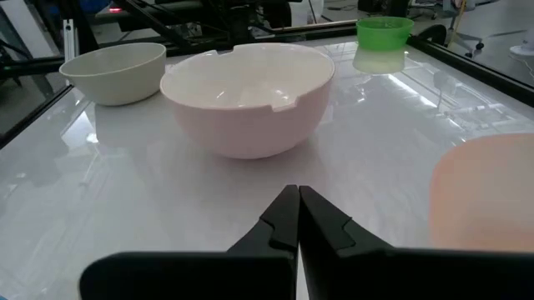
Measured at the fingertips, my distance to the white bowl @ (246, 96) is 11 inches.
